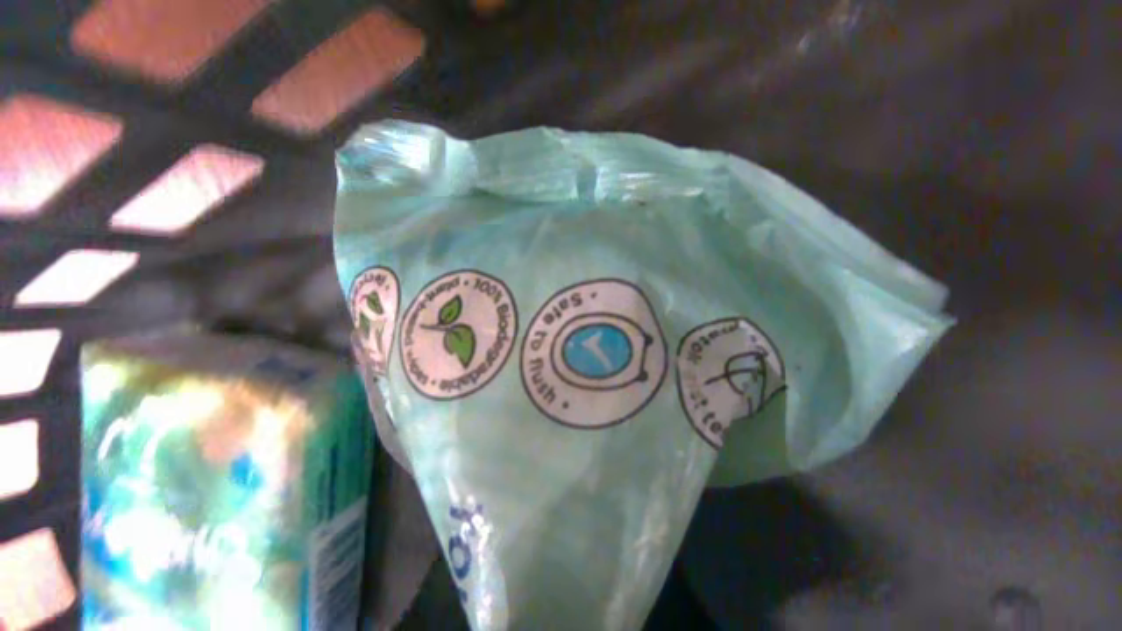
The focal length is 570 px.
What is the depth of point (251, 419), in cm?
9.5
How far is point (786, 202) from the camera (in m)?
0.083
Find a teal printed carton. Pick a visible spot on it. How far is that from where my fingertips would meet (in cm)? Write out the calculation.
Where the fingertips would meet: pixel (557, 519), depth ≈ 9.5 cm
Teal printed carton: pixel (213, 474), depth ≈ 9.7 cm
Ahead = object depth - fingertip depth = 9.7 - 9.5 = 0.2 cm
Right of the fingertips ≈ -5.9 cm
Down from the fingertips ≈ -0.7 cm
Distance = √(ahead² + right² + down²) = √(0.2² + (-5.9)² + (-0.7)²) = 5.9 cm
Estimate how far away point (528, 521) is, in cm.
7.2
